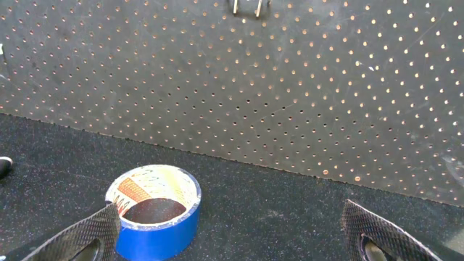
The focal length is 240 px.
In which direction and by how much should the end effector translate sideways to align with the blue tape roll near [156, 210]?
A: 0.09 m to the left B: 0.09 m to the right
A
Give the up/down error between the gripper's forward axis and the blue tape roll near [156, 210], measured in the wrist camera view.
A: 0.14 m down B: 0.14 m up
A
